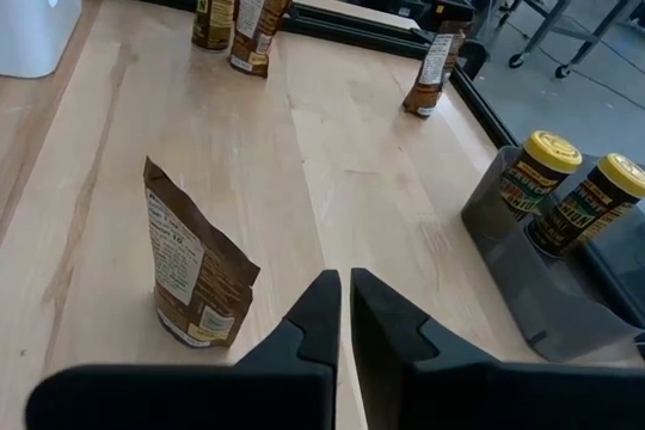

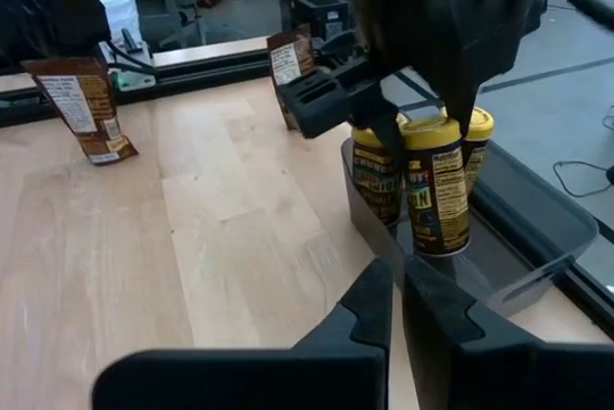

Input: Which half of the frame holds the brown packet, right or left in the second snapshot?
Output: left
